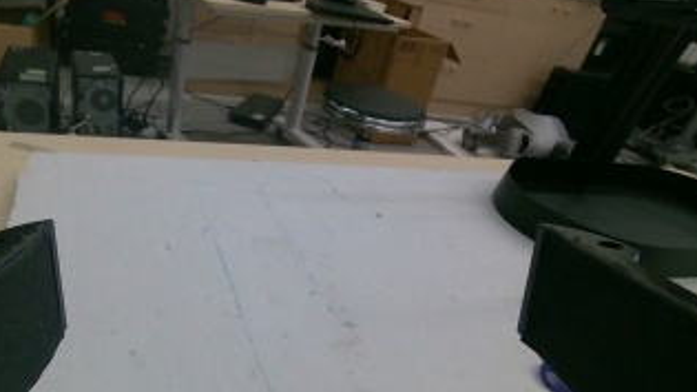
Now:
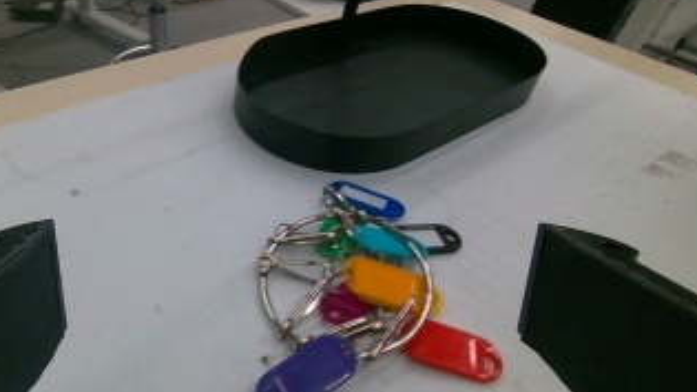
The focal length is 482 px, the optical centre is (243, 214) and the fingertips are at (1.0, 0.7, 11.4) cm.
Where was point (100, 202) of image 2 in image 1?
[398, 227]
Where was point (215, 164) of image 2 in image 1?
[482, 230]
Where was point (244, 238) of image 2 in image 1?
[512, 280]
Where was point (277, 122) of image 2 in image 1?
[547, 215]
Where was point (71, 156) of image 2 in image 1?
[372, 195]
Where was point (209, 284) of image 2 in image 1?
[488, 298]
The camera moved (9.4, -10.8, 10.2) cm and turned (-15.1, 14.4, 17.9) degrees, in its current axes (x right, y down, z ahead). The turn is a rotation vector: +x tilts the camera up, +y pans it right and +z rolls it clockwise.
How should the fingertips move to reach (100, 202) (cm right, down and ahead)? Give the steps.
Match in image 1: (398, 227)
Lens distortion: small
Corrected for the turn = (398, 227) rotated by (15.1, -14.4, -17.9) degrees = (253, 72)
Disparity in x = 253 - 100 = 153 px
Pixels from centre = 253 - 243 = 10 px
Depth = (focal length · move right - pixels from centre · move ahead) / disparity = (482 · 9.4 - 10 · 10.2) / 153 = (4530.8 - 102) / 153 = 4428.8 / 153 = 28.9 cm
Right of the camera = (x - centre x) · depth / focal length = (100 - 243) · 28.9 / 482 = -8.6 cm
Down from the camera = (y - centre y) · depth / focal length = (202 - 214) · 28.9 / 482 = -0.7 cm
From the fingertips = (right, down, depth) - fingertips = (-8.6, -0.7, 28.9) - (1.0, 0.7, 11.4) = (-9.6, -1.4, 17.5) cm
Between the fingers? no
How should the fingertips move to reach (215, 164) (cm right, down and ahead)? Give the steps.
Match in image 1: (482, 230)
Lens distortion: small
Corrected for the turn = (482, 230) rotated by (15.1, -14.4, -17.9) degrees = (328, 53)
Disparity in x = 328 - 215 = 113 px
Pixels from centre = 328 - 243 = 85 px
Depth = (focal length · move right - pixels from centre · move ahead) / disparity = (482 · 9.4 - 85 · 10.2) / 113 = (4530.8 - 867) / 113 = 3663.8 / 113 = 32.4 cm
Right of the camera = (x - centre x) · depth / focal length = (215 - 243) · 32.4 / 482 = -1.9 cm
Down from the camera = (y - centre y) · depth / focal length = (164 - 214) · 32.4 / 482 = -3.4 cm
From the fingertips = (right, down, depth) - fingertips = (-1.9, -3.4, 32.4) - (1.0, 0.7, 11.4) = (-2.9, -4.1, 21.0) cm
Between the fingers? no
